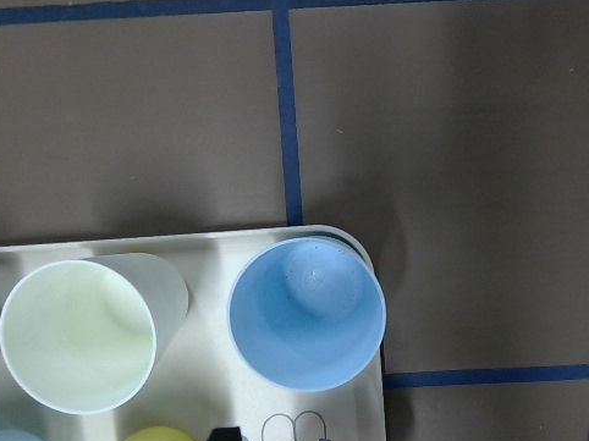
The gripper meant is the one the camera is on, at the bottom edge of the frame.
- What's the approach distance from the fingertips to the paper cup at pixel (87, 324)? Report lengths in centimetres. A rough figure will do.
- Close to 16 centimetres.
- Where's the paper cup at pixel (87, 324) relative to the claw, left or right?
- Left, judging by the image.
